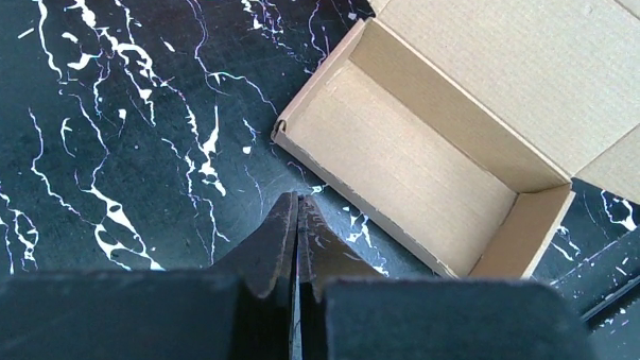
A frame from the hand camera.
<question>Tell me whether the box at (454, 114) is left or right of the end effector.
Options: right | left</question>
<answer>right</answer>
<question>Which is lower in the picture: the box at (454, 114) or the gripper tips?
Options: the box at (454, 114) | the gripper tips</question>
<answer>the gripper tips</answer>
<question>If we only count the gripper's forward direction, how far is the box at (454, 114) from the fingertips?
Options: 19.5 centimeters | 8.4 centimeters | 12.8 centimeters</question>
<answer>12.8 centimeters</answer>
